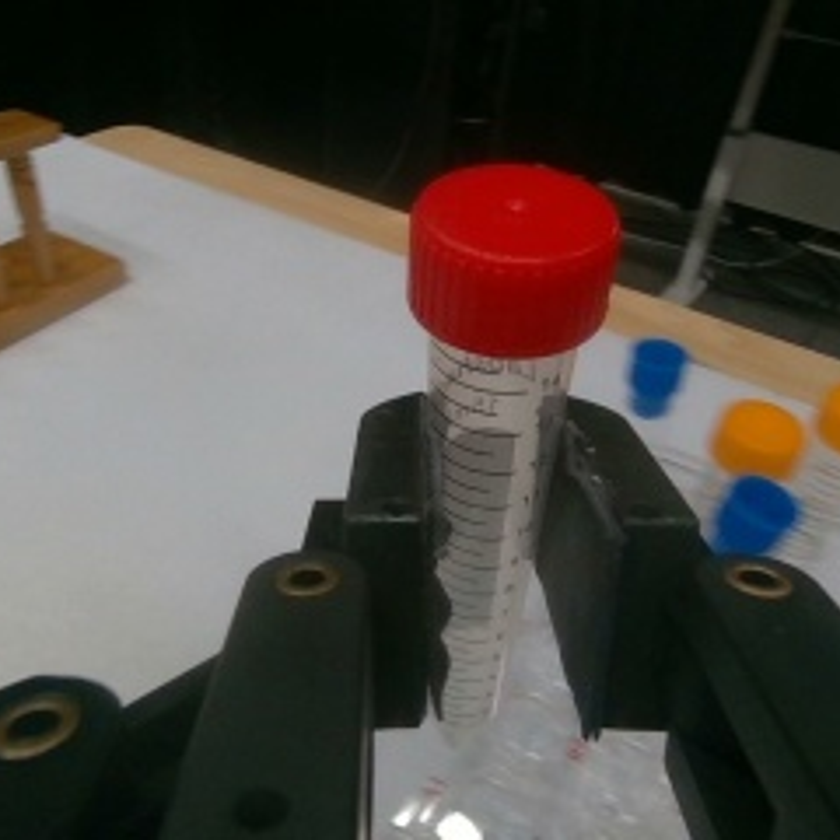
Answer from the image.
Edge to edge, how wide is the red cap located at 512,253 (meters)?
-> 0.017 m
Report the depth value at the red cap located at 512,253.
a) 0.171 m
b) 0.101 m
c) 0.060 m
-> c
